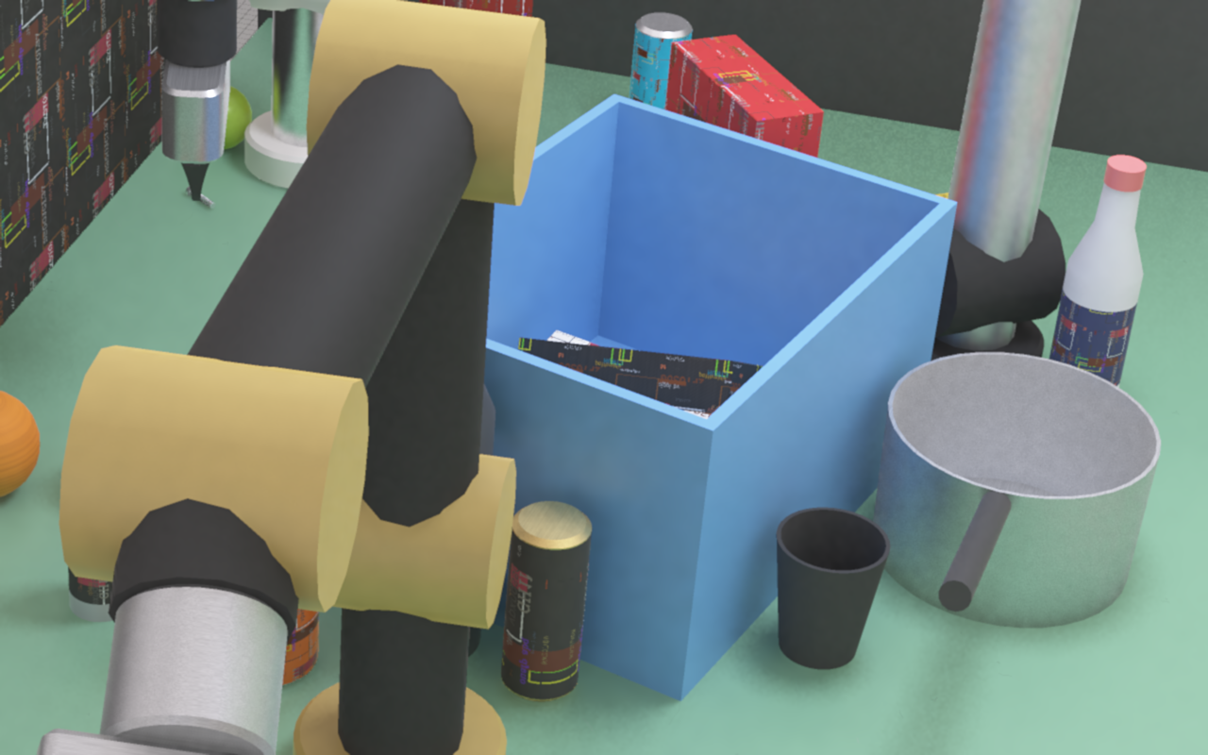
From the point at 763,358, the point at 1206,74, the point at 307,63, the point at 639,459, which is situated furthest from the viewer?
the point at 1206,74

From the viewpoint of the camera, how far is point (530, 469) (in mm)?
1742

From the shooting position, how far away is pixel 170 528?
109.1 cm

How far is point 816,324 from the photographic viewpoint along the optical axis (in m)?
1.777

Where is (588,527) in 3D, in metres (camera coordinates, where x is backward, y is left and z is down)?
(-1.700, 0.010, 0.099)

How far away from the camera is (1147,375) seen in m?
2.193

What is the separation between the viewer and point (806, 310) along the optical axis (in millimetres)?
2053

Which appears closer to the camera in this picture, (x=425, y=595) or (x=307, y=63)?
(x=425, y=595)

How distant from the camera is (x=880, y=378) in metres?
1.927

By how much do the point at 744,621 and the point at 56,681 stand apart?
0.478 meters

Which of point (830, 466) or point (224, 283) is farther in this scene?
point (224, 283)

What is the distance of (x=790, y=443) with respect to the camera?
1.791 m

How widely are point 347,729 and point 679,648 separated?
0.807 feet

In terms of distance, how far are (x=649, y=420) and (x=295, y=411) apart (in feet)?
1.931

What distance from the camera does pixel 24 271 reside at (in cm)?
233.1

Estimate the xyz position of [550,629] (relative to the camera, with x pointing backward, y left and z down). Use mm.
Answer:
(-1714, 35, 168)

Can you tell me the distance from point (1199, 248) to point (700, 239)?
578 mm

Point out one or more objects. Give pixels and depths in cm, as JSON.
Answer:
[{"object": "cup", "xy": [827, 583], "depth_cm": 175.5}, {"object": "pot", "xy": [1019, 451], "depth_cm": 201.2}]
